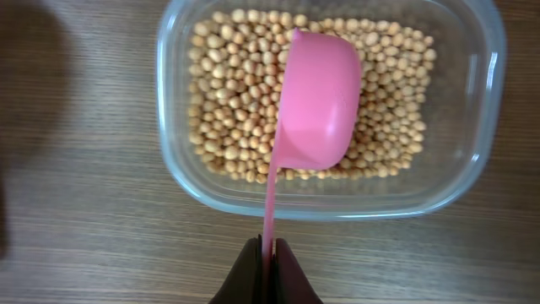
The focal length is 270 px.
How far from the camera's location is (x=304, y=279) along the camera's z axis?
65mm

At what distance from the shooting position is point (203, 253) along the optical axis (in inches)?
8.61

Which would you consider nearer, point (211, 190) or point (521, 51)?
point (211, 190)

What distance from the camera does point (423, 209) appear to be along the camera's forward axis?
139 mm

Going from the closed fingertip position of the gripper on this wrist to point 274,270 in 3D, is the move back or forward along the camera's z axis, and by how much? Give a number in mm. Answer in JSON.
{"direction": "back", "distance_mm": 20}

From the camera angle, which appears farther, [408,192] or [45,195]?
[45,195]

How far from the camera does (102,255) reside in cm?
21.8

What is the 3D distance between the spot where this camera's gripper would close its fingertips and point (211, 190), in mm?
51

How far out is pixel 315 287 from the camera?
22.4cm

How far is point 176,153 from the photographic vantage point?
0.131 meters

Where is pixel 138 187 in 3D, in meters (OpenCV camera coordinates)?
(-0.098, 0.027, 0.209)

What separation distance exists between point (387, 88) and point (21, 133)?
258 mm

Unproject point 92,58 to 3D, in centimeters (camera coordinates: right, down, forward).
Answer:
(-12.4, -6.6, 19.3)

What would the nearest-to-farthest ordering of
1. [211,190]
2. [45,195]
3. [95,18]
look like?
[211,190]
[95,18]
[45,195]

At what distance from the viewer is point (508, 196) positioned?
0.213 metres

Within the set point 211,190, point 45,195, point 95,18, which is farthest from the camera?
point 45,195

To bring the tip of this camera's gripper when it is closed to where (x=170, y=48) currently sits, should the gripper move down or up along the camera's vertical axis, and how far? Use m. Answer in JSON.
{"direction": "up", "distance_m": 0.082}

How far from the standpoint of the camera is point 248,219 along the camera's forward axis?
8.41 inches

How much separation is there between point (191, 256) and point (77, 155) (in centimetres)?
11.6

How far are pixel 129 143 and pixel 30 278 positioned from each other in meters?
0.143

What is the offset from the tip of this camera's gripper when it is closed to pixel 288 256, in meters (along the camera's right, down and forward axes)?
(0.006, -0.005, -0.018)

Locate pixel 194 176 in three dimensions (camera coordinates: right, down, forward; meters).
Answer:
(-0.036, 0.012, 0.134)

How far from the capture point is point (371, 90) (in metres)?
0.162

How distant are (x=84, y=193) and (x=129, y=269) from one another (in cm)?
7.1

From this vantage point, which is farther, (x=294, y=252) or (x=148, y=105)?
(x=294, y=252)

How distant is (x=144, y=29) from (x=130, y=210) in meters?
0.134

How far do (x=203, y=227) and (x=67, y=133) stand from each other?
12.3cm
